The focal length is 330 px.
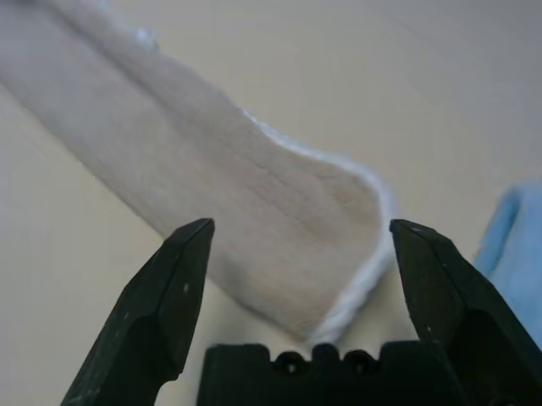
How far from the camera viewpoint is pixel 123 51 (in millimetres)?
238

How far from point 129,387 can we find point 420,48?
449 mm

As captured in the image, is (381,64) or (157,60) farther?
(381,64)

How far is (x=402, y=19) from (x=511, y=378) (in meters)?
0.490

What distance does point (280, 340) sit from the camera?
0.147 metres

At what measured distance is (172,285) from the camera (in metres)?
0.086

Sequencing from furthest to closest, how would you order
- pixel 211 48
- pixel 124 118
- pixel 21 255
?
pixel 211 48, pixel 124 118, pixel 21 255

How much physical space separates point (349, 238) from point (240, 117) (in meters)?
0.110

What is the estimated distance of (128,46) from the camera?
0.243m

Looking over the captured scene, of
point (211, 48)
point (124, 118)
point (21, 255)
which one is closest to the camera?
point (21, 255)

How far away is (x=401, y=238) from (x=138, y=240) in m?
0.115

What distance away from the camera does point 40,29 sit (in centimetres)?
22.8

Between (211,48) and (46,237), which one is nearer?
(46,237)

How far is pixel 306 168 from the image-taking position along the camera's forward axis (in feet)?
0.709

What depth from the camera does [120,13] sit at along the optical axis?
267 millimetres

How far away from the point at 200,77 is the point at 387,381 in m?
0.235

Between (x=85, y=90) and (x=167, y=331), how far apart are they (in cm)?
18.2

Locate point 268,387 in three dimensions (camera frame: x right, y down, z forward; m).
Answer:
(0.000, 0.034, 0.059)

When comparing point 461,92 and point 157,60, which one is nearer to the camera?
point 157,60

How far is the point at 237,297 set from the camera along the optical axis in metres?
0.153

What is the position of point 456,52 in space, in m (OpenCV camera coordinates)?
(0.239, -0.186, 0.421)

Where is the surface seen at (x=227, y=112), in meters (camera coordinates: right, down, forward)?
(-0.027, -0.061, 0.231)

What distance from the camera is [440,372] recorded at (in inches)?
2.38
